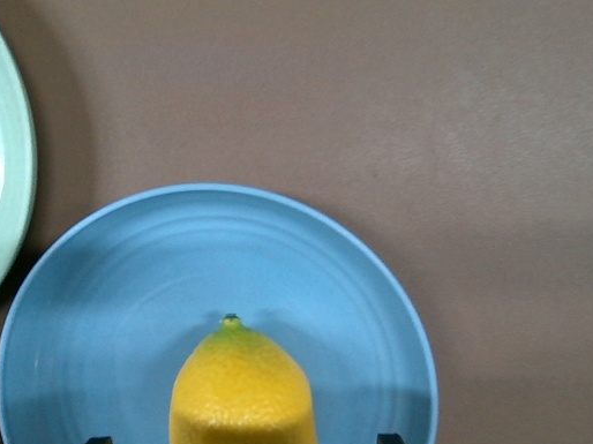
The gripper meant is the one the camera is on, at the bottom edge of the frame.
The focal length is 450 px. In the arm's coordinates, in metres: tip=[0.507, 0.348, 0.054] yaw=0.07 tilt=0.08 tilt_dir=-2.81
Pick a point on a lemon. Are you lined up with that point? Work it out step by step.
Lemon: pixel (242, 434)
Spot straight below the gripper: (246, 441)
Gap right in the picture ≈ 0.000 m
Gap up in the picture ≈ 0.006 m
Picture right, in the arm's axes = (cos(yaw), sin(yaw)) = (cos(0.07), sin(0.07)) = (0.998, 0.070)
Picture up, in the arm's axes = (-sin(yaw), cos(yaw)) = (-0.070, 0.998)
Move = gap right · picture right + gap up · picture up = 0.000 · (0.998, 0.070) + 0.006 · (-0.070, 0.998) = (0.000, 0.006) m
Target = tip + move = (0.507, 0.348) + (0.000, 0.006) = (0.507, 0.354) m
Length of the move = √(0.000² + 0.006²) = 0.006 m
Lined up (within 0.02 m)? 0.006 < 0.02, so yes
